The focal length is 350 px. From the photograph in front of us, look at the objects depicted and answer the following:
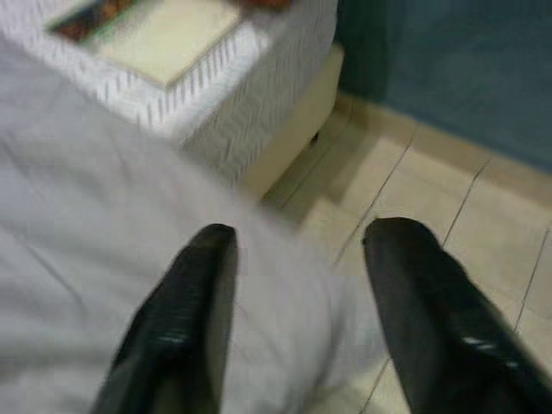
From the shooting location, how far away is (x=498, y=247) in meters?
0.823

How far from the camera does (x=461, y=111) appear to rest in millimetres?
825

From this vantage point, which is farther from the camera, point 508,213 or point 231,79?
point 508,213

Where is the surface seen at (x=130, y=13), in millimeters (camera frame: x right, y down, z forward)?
(-227, -303, 544)

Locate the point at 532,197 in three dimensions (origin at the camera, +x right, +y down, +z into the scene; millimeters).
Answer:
(647, -24, 873)

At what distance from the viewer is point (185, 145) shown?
0.479m

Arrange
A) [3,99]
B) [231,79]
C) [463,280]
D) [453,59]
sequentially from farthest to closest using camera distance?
1. [453,59]
2. [231,79]
3. [3,99]
4. [463,280]

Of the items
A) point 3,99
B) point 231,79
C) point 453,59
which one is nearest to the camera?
point 3,99

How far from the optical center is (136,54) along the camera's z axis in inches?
19.55

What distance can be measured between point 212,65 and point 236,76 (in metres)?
0.037

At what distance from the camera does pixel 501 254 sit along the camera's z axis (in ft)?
2.677

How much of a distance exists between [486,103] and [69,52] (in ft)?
2.747

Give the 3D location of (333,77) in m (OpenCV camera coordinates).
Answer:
(0.142, -0.319, 0.860)

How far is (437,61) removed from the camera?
79.7 centimetres

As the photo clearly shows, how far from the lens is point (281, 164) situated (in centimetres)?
79.8

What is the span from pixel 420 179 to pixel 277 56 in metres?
0.521

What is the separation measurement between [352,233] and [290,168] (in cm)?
23.5

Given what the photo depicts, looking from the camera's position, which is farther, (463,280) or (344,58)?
(344,58)

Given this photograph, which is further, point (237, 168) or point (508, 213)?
point (508, 213)

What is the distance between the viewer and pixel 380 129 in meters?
0.959

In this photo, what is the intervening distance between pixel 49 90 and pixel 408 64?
73.2 cm

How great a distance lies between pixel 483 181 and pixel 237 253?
97.7cm

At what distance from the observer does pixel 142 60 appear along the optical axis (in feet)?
1.608
